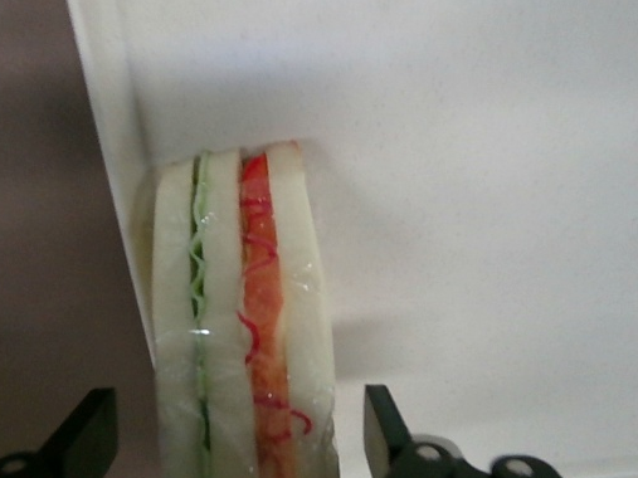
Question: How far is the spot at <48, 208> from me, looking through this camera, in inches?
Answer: 6.8 inches

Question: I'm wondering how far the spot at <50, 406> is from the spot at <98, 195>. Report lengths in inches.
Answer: 3.9 inches

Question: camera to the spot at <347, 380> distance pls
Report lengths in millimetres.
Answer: 211 millimetres

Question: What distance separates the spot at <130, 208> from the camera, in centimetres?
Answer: 16.9 centimetres

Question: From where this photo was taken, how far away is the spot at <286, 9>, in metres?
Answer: 0.152 metres

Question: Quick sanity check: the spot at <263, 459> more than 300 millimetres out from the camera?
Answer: Nope

